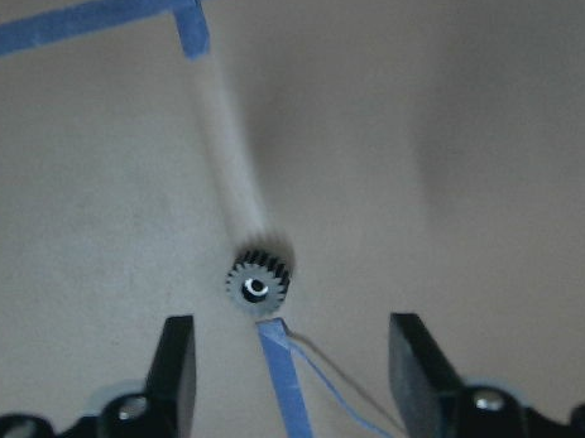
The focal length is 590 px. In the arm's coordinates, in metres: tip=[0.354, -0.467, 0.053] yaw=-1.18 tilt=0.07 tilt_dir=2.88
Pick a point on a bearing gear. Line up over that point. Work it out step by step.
Bearing gear: pixel (258, 280)
Going straight down, the gripper lands at: (287, 266)
Error right in the image ≈ -0.011 m
Error up in the image ≈ -0.005 m
Image right, in the arm's axes = (cos(yaw), sin(yaw)) = (cos(-1.18), sin(-1.18)) = (0.381, -0.925)
Image up, in the arm's axes = (-sin(yaw), cos(yaw)) = (0.925, 0.381)
Move = error right · image right + error up · image up = -0.011 · (0.381, -0.925) + (-0.005) · (0.925, 0.381) = (-0.009, 0.008) m
New position = tip + move = (0.354, -0.467) + (-0.009, 0.008) = (0.345, -0.459) m
Length of the move = √((-0.009)² + 0.008²) = 0.012 m
Lined up to begin with (within 0.02 m)? 0.012 < 0.02, so yes
